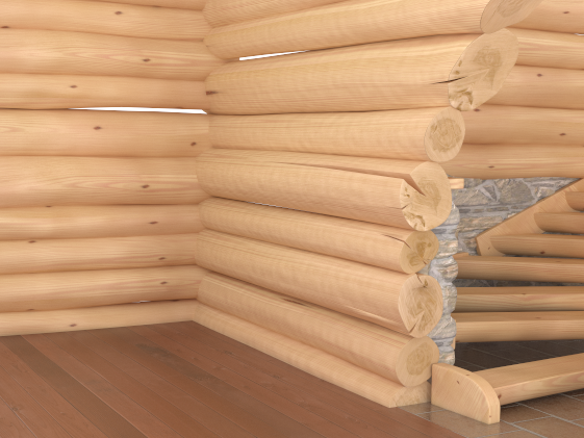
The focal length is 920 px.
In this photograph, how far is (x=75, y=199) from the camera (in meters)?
8.08

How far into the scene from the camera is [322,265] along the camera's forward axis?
273 inches

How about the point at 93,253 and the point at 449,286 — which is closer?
the point at 449,286

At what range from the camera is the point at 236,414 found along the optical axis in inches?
233

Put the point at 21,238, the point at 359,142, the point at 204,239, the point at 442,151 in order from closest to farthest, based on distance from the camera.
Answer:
the point at 442,151, the point at 359,142, the point at 21,238, the point at 204,239

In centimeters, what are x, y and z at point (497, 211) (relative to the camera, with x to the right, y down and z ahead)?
(181, -7, 832)

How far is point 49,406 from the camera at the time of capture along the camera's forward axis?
5958 millimetres

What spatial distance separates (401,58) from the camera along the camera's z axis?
617 centimetres

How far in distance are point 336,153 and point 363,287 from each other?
1134 millimetres

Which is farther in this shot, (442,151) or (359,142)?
(359,142)

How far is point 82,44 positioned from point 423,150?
3466mm

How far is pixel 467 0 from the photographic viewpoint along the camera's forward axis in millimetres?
5466

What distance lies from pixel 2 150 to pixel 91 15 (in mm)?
1420

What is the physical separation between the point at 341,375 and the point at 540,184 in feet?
9.97

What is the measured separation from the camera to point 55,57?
781cm

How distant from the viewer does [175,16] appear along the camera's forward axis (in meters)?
8.40

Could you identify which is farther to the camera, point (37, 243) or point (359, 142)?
point (37, 243)

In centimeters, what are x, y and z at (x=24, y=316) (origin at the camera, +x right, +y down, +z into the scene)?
(-234, 86, 797)

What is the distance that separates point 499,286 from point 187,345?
111 inches

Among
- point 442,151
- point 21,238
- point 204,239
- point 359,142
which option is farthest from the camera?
point 204,239

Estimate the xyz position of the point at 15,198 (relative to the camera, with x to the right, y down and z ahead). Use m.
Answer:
(-2.37, -0.18, 7.77)

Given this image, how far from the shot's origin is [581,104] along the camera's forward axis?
8.61m

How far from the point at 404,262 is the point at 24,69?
12.4ft
